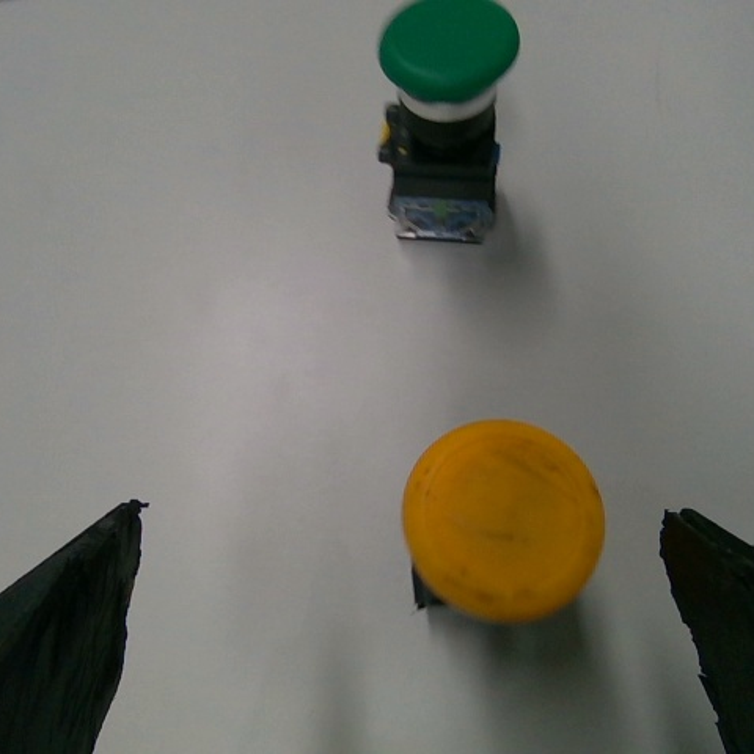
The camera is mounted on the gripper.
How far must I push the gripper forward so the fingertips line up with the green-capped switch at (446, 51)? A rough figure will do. Approx. 12 cm.
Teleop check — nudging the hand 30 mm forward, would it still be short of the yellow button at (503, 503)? Nope.
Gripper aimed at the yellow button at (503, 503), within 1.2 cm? Nope.
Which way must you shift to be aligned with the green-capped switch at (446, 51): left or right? Right.
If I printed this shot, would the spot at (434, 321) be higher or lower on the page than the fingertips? Higher.
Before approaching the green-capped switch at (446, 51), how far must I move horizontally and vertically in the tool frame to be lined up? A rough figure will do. Right: 2 cm; up: 6 cm.
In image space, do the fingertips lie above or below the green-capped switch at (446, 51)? Below.
